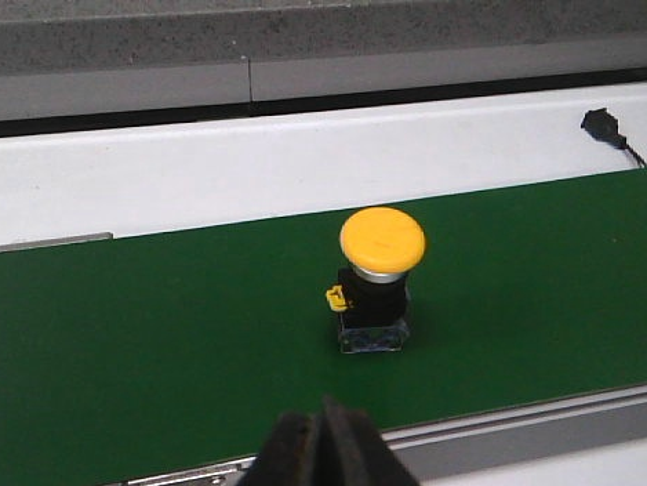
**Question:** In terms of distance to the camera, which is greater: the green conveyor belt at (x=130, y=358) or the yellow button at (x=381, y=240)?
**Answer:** the green conveyor belt

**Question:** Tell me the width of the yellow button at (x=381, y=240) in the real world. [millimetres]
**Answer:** 37 mm

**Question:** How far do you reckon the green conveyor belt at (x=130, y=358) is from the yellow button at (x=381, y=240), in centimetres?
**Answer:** 14.4 cm

